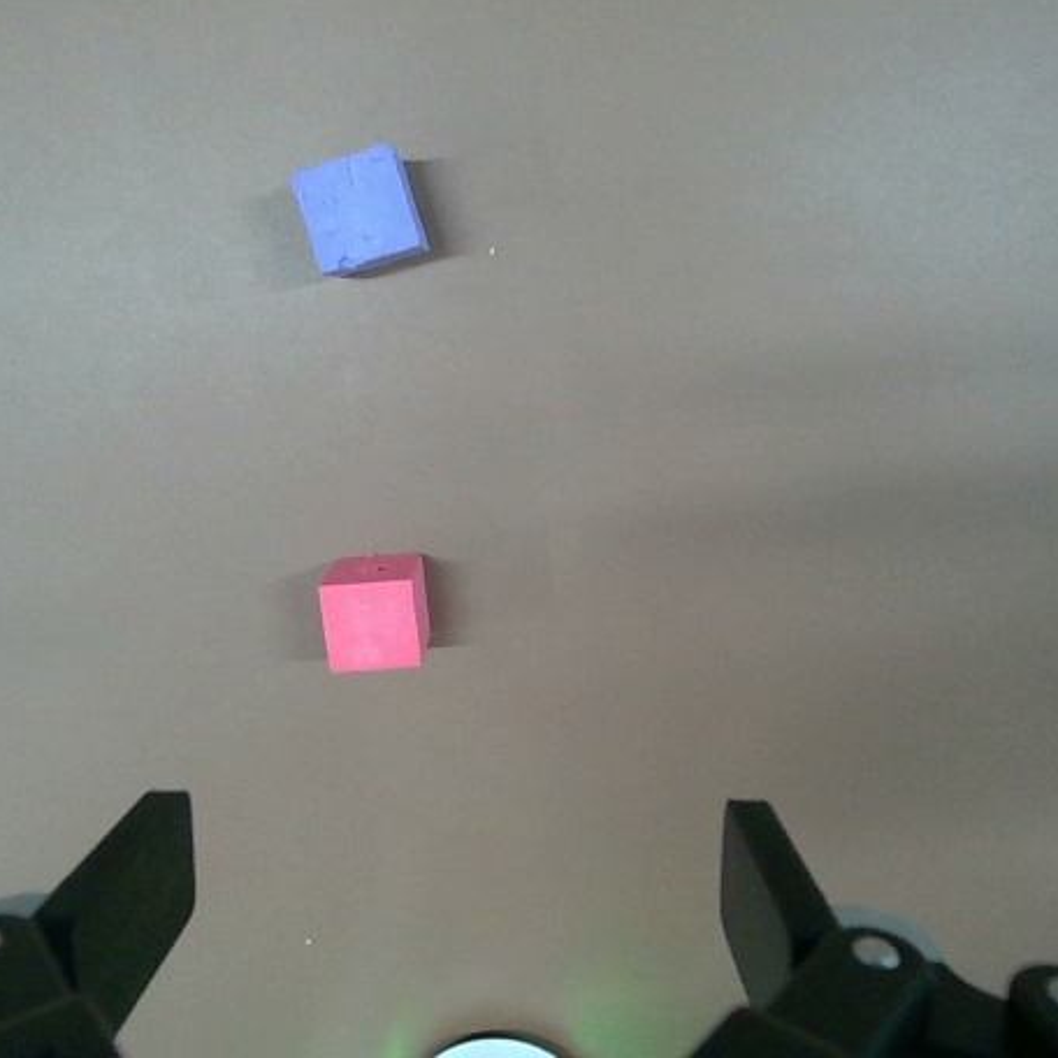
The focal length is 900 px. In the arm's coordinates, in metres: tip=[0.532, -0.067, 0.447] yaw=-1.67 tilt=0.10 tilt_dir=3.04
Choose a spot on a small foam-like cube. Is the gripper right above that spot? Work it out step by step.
Small foam-like cube: pixel (356, 200)
Where the gripper would land: (500, 480)
Error right in the image: about -0.078 m
Error up in the image: about 0.173 m
Image right, in the arm's axes = (cos(yaw), sin(yaw)) = (cos(-1.67), sin(-1.67)) = (-0.099, -0.995)
Image up, in the arm's axes = (-sin(yaw), cos(yaw)) = (0.995, -0.099)
Move = error right * image right + error up * image up = -0.078 * (-0.099, -0.995) + 0.173 * (0.995, -0.099) = (0.180, 0.060) m
Goal = tip + move = (0.532, -0.067) + (0.180, 0.060) = (0.712, -0.007) m
Distance to move = sqrt(0.180^2 + 0.060^2) = 0.190 m
Lined up (within 0.02 m)? 0.190 >= 0.02, so no
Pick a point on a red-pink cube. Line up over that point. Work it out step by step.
Red-pink cube: pixel (377, 622)
Where the gripper would land: (500, 480)
Error right in the image: about -0.078 m
Error up in the image: about -0.082 m
Image right, in the arm's axes = (cos(yaw), sin(yaw)) = (cos(-1.67), sin(-1.67)) = (-0.099, -0.995)
Image up, in the arm's axes = (-sin(yaw), cos(yaw)) = (0.995, -0.099)
Move = error right * image right + error up * image up = -0.078 * (-0.099, -0.995) + (-0.082) * (0.995, -0.099) = (-0.074, 0.086) m
Goal = tip + move = (0.532, -0.067) + (-0.074, 0.086) = (0.458, 0.019) m
Distance to move = sqrt((-0.074)^2 + 0.086^2) = 0.113 m
Lined up before the move (within 0.02 m)? 0.113 >= 0.02, so no
